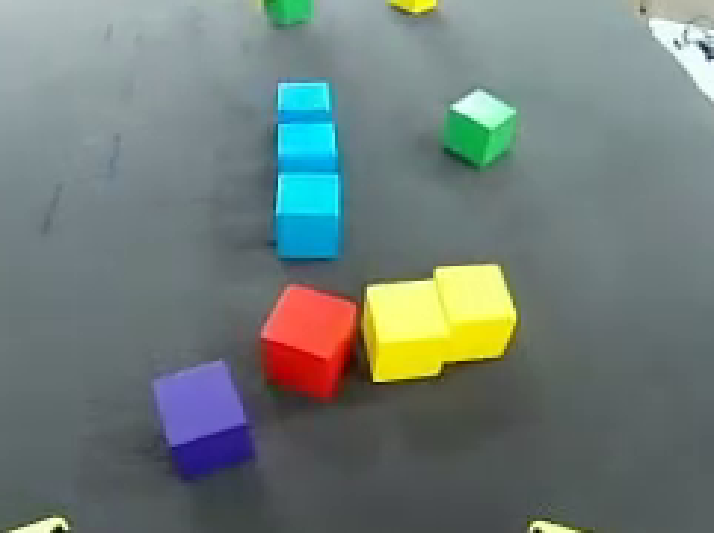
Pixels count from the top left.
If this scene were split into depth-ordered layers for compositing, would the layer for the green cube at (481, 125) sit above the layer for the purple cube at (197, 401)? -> No.
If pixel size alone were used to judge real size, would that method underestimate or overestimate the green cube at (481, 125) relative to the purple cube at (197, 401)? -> Underestimate.
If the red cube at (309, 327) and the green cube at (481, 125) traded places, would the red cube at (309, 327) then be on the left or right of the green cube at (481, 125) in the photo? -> Right.
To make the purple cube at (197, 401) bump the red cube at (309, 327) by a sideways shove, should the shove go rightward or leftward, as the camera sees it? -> Rightward.
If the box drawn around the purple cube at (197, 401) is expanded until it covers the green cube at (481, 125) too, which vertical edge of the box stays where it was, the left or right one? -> Left.
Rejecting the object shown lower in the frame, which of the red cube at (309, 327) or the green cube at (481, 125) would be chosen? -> The green cube.
